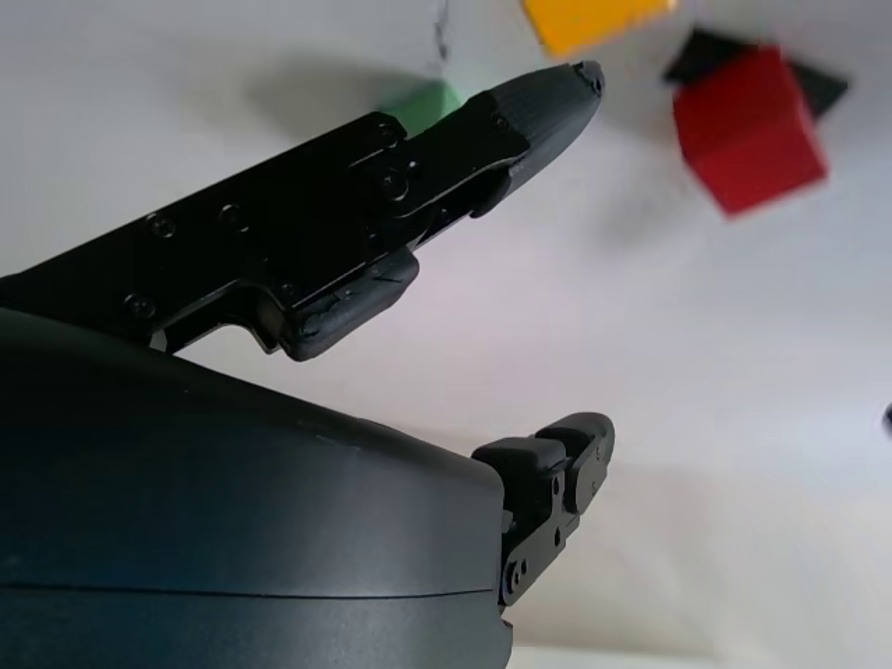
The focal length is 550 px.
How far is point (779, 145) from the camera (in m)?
0.226
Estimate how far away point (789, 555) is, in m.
0.936
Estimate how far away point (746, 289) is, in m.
0.387
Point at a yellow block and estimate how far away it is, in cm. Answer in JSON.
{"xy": [567, 27], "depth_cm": 16.7}
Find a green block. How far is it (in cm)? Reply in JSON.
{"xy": [428, 105], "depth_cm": 27.3}
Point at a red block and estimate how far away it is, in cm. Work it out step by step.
Location: (747, 135)
Edge pixels: (721, 70), (772, 198)
Size in pixels = √((772 - 721)² + (198 - 70)²) = 138 px
Actual size ≈ 6.2 cm
Distance from the camera = focal length · actual size / size in pixels = 550 · 6.2 / 138 = 24.7 cm
